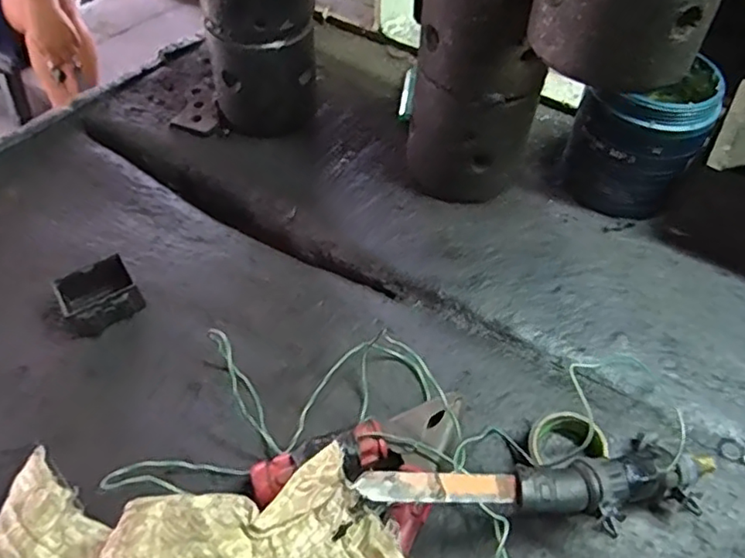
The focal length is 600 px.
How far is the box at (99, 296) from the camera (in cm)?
35.9
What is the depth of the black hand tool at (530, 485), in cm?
27.7
